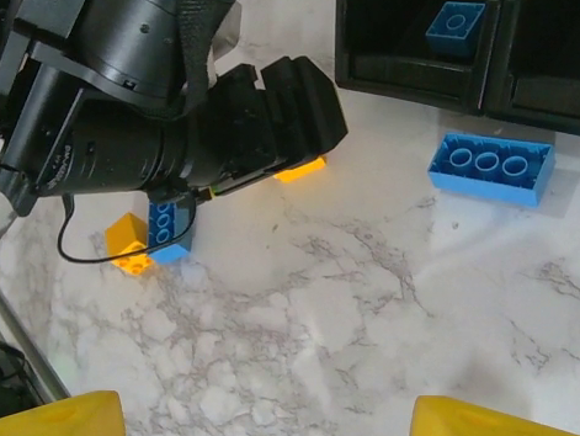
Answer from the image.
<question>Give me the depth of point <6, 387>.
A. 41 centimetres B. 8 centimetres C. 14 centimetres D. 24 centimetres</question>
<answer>A.</answer>
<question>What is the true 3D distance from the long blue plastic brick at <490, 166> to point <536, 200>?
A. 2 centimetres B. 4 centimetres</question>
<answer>B.</answer>
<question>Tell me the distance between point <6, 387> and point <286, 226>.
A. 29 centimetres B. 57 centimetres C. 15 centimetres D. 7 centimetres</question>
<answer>A.</answer>
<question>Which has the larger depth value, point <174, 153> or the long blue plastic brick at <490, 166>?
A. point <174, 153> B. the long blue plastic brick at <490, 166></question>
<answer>B.</answer>
